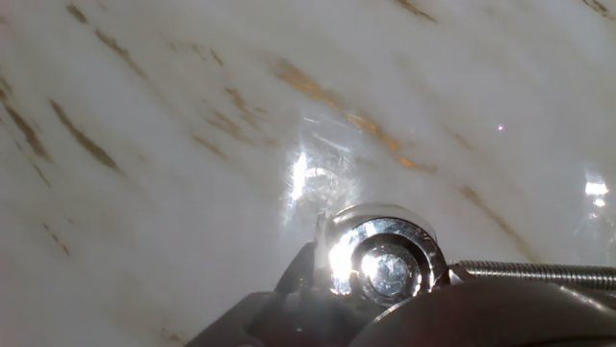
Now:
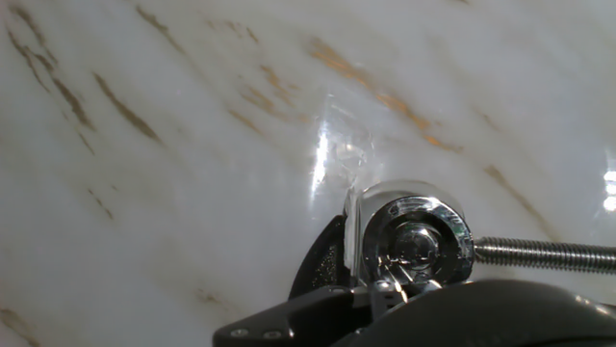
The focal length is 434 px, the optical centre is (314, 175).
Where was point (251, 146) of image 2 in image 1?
[217, 172]
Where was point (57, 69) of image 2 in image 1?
[10, 97]
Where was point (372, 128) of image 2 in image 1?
[342, 151]
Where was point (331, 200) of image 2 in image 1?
[301, 226]
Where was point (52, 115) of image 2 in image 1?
[5, 145]
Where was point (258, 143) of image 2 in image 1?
[224, 169]
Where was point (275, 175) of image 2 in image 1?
[243, 203]
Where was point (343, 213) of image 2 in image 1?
[313, 240]
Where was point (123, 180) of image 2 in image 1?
[80, 213]
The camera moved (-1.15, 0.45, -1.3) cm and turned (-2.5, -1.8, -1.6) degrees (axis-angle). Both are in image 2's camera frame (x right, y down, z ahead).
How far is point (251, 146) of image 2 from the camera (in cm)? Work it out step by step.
In image 1: (217, 172)
Lens distortion: small
Without the rotation = (217, 172) rotated by (2.5, 1.8, 1.6) degrees = (231, 151)
Disparity in x = 231 − 251 = -20 px
Pixels from centre = 231 − 314 = -83 px
Depth = (focal length × move right − pixels from centre × move ahead) ÷ disparity = (434 × (-1.15) − (-83) × (-1.3)) ÷ (-20) = (-499.1 − 107.9) ÷ (-20) = -607 ÷ (-20) = 30.4 cm
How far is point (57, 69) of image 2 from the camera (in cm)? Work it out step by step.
In image 1: (10, 97)
Lens distortion: small
Without the rotation = (10, 97) rotated by (2.5, 1.8, 1.6) degrees = (30, 71)
Disparity in x = 30 − 57 = -27 px
Pixels from centre = 30 − 314 = -284 px
Depth = (focal length × move right − pixels from centre × move ahead) ÷ disparity = (434 × (-1.15) − (-284) × (-1.3)) ÷ (-27) = (-499.1 − 369.2) ÷ (-27) = -868.3 ÷ (-27) = 32.2 cm
